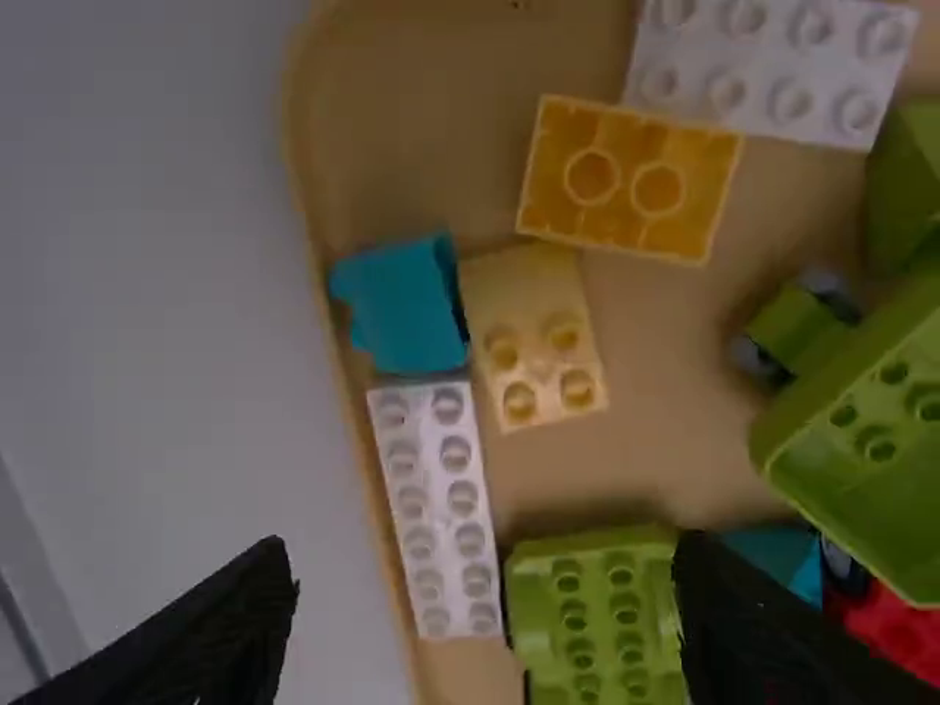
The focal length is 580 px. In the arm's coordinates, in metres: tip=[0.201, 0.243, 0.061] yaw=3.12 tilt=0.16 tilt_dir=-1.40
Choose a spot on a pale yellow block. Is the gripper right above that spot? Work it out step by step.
Pale yellow block: pixel (532, 335)
Going straight down, the gripper lands at: (492, 408)
Error right in the image ≈ 0.011 m
Error up in the image ≈ 0.020 m
Image right, in the arm's axes = (cos(yaw), sin(yaw)) = (cos(3.12), sin(3.12)) = (-1.000, 0.022)
Image up, in the arm's axes = (-sin(yaw), cos(yaw)) = (-0.022, -1.000)
Move = error right × image right + error up × image up = 0.011 × (-1.000, 0.022) + 0.020 × (-0.022, -1.000) = (-0.011, -0.020) m
New position = tip + move = (0.201, 0.243) + (-0.011, -0.020) = (0.190, 0.223) m
Distance to move = √((-0.011)² + (-0.020)²) = 0.023 m
Lined up (within 0.02 m)? 0.023 ≥ 0.02, so no
